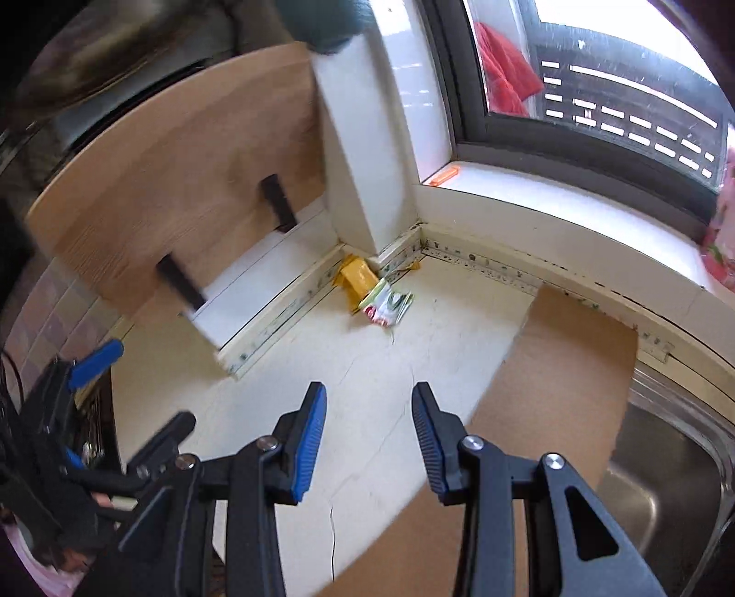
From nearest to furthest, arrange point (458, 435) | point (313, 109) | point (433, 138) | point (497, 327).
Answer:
point (458, 435) < point (313, 109) < point (497, 327) < point (433, 138)

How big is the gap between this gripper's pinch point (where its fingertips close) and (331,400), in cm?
21.0

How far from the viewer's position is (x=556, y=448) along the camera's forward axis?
20.8 cm

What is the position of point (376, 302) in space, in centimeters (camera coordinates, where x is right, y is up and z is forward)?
(1.2, 1.8, 38.7)

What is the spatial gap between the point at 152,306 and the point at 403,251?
0.366 meters

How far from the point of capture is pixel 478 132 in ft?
1.269

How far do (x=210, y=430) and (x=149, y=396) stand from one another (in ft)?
0.708

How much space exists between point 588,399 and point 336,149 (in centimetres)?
41.5

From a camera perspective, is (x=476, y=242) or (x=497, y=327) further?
(x=476, y=242)

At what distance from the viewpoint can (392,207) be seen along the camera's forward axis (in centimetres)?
40.1

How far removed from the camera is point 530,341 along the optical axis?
290mm

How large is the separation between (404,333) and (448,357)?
68 mm

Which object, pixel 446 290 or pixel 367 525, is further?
pixel 446 290

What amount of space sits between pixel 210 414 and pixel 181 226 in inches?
10.61

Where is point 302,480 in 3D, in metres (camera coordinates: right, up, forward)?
(-0.020, -0.049, 0.072)

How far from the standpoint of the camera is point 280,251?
1.310 feet

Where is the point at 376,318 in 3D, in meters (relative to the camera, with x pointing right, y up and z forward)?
(0.011, -0.003, 0.386)

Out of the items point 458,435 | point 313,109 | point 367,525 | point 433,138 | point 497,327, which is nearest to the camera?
point 458,435

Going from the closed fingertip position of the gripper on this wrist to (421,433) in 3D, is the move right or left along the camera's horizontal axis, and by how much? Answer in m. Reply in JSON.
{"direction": "right", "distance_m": 0.019}

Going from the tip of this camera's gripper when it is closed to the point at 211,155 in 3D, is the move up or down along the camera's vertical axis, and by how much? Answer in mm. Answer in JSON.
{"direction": "up", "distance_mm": 190}

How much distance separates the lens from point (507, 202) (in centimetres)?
31.1

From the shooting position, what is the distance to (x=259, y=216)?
0.315m

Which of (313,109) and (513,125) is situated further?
(513,125)

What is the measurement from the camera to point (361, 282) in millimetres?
394

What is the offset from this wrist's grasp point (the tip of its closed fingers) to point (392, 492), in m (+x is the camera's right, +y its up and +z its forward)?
(0.023, -0.137, 0.108)

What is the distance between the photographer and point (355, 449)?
27.7 centimetres

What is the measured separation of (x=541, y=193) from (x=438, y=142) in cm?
18.9
